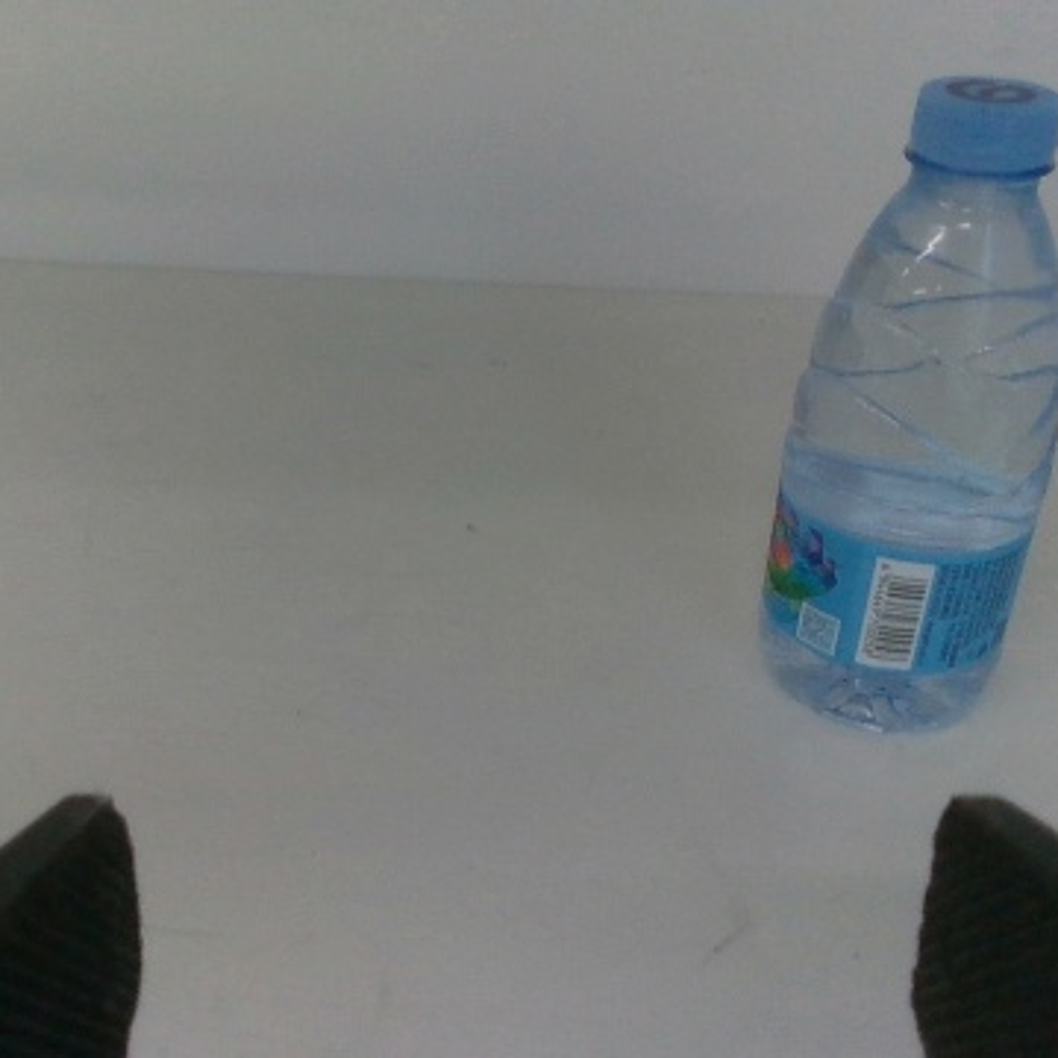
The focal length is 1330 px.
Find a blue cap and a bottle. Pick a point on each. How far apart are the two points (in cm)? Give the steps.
Blue cap: pixel (985, 121), depth: about 28.9 cm
Bottle: pixel (927, 395), depth: about 31.6 cm
Difference across the image: about 5.6 cm
Depth difference = 31.6 - 28.9 = 2.7 cm
Distance = sqrt(difference across the image^2 + depth difference^2) = sqrt(5.6^2 + 2.7^2) = 6.2 cm
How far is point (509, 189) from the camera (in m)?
0.61
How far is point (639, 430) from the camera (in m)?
0.51
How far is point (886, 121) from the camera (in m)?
0.59
